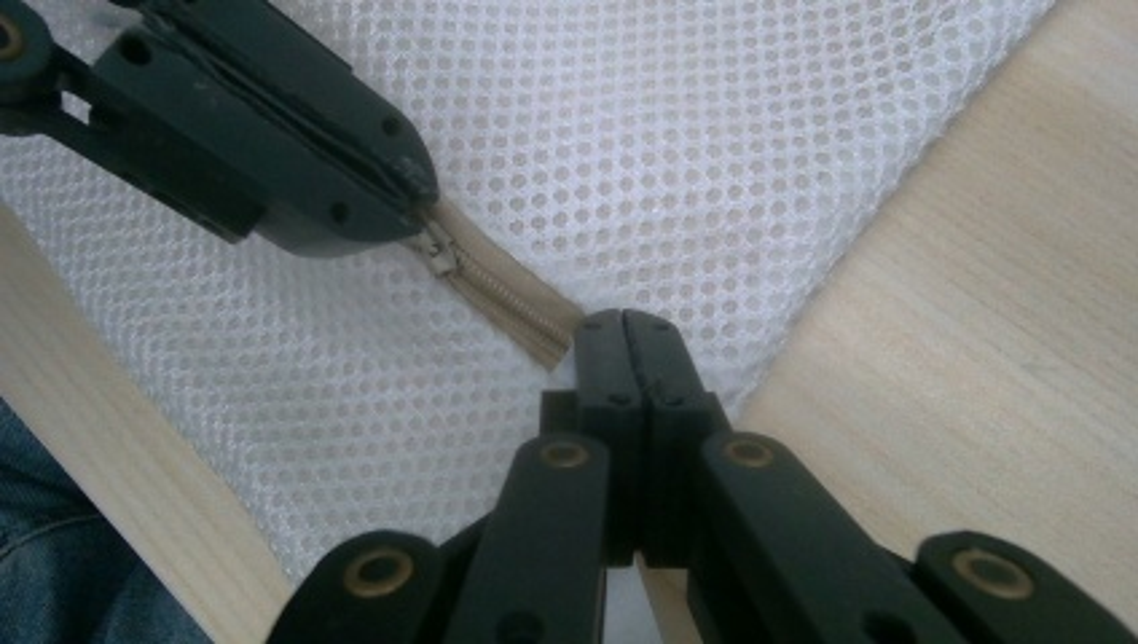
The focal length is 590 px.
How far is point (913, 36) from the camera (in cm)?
11.4
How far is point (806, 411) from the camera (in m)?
0.11
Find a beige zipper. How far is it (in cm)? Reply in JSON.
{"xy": [503, 296], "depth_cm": 11.7}
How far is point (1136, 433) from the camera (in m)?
0.10
